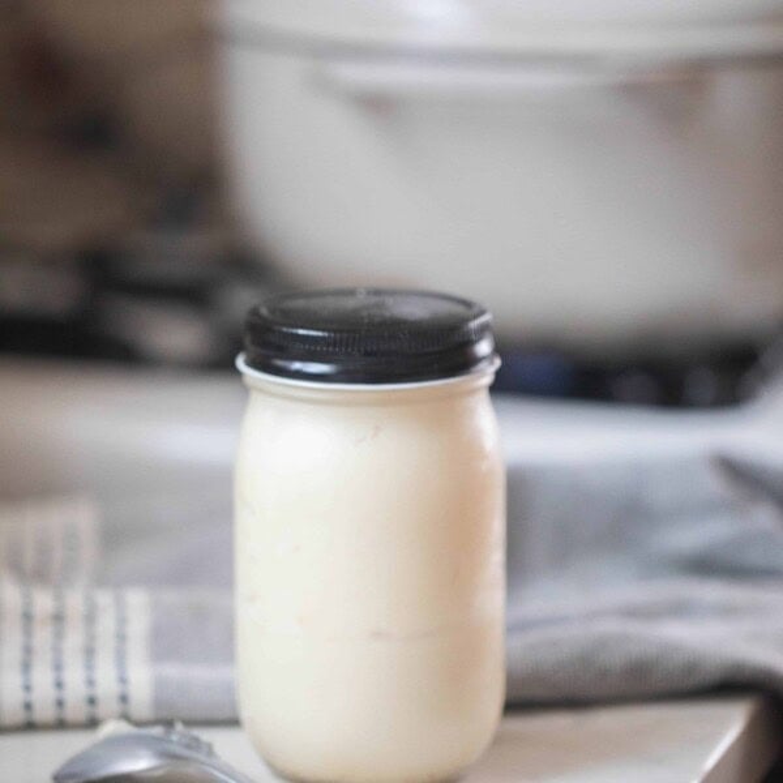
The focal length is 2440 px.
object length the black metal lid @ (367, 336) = 7 cm
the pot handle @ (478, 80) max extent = 15 cm
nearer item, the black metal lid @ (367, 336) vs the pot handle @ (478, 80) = the black metal lid
